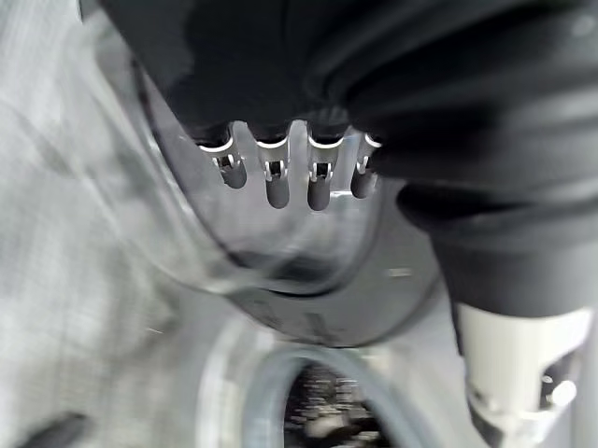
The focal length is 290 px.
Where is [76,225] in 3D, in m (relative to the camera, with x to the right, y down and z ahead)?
(-0.394, -0.027, 0.506)

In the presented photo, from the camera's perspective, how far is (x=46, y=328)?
0.49m

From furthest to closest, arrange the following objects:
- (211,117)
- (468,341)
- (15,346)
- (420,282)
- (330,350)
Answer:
1. (15,346)
2. (330,350)
3. (420,282)
4. (211,117)
5. (468,341)

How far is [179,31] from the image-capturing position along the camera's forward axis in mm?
60

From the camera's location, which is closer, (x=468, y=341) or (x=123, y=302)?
(x=468, y=341)

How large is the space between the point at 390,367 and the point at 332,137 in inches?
9.15

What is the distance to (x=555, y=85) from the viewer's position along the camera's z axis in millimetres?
37

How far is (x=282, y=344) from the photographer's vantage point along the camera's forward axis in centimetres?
37.4

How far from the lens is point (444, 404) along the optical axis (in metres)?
0.24

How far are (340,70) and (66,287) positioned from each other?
62.1 cm

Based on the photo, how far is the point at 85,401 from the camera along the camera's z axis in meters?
0.54

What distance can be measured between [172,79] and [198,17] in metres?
0.02

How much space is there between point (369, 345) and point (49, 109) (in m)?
0.59

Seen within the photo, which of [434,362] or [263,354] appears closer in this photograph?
[434,362]

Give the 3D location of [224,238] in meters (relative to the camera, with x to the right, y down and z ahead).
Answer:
(-0.089, -0.003, 0.321)

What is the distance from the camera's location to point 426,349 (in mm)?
257

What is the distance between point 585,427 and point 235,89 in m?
0.28

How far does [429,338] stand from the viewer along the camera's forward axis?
0.843ft

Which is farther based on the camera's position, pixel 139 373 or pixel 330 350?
pixel 139 373

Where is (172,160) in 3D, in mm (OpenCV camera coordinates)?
(-137, -84, 304)

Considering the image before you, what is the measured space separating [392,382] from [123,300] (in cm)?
52.3

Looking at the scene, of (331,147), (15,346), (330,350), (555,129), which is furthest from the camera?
(15,346)

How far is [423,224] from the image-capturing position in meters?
0.06
